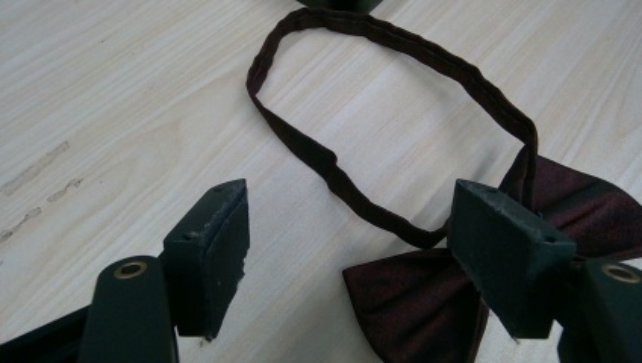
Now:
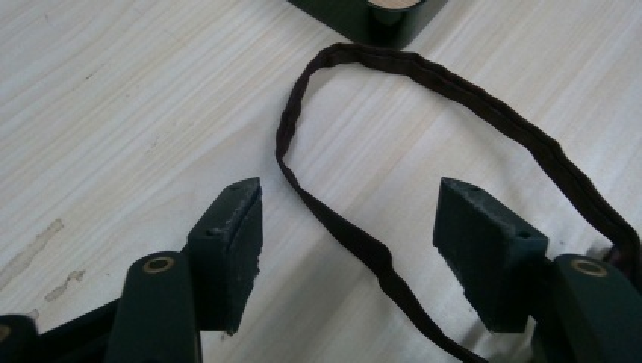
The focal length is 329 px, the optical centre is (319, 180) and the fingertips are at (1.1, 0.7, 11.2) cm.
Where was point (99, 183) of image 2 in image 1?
[102, 115]
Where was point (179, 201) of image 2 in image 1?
[166, 129]
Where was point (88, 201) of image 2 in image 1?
[92, 128]
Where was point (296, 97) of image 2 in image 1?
[267, 46]
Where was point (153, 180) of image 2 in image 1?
[147, 113]
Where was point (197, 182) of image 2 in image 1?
[183, 114]
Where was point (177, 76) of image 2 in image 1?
[175, 39]
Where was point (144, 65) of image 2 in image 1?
[149, 32]
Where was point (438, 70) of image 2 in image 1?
[386, 26]
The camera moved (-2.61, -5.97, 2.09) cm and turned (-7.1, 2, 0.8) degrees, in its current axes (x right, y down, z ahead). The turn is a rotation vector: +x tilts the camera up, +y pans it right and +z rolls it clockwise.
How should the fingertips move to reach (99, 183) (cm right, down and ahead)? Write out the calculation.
Same point in image 1: (102, 115)
Lens distortion: small
Without the rotation = (102, 115) rotated by (7.1, -2, -0.8) degrees = (76, 72)
Shift in y = 72 - 183 = -111 px
Pixels from centre = 72 - 180 = -108 px
Depth = (focal length × move down - pixels from centre × move ahead) / shift = (329 × (-5.97) - (-108) × 2.09) / (-111) = (-1964.13 - (-225.72)) / (-111) = -1738.41 / (-111) = 15.7 cm
Right of the camera ≈ -10.7 cm
Down from the camera ≈ 0.1 cm
Offset = (right, down, depth) - fingertips = (-10.7, 0.1, 15.7) - (1.1, 0.7, 11.2) = (-11.8, -0.6, 4.5) cm
Would closing now pinch that exact spot? no
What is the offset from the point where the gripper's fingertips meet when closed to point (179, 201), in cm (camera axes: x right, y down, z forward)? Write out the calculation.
Same point in image 1: (166, 129)
Lens distortion: small
Without the rotation = (166, 129) rotated by (7.1, -2, -0.8) degrees = (146, 87)
Shift in y = 87 - 201 = -114 px
Pixels from centre = 87 - 180 = -93 px
Depth = (focal length × move down - pixels from centre × move ahead) / shift = (329 × (-5.97) - (-93) × 2.09) / (-114) = (-1964.13 - (-194.37)) / (-114) = -1769.76 / (-114) = 15.5 cm
Right of the camera = (x - centre x) × depth / focal length = (179 - 319) × 15.5 / 329 = -6.6 cm
Down from the camera = (y - centre y) × depth / focal length = (201 - 180) × 15.5 / 329 = 1.0 cm
Offset = (right, down, depth) - fingertips = (-6.6, 1.0, 15.5) - (1.1, 0.7, 11.2) = (-7.7, 0.3, 4.3) cm
Would closing now pinch that exact spot? no
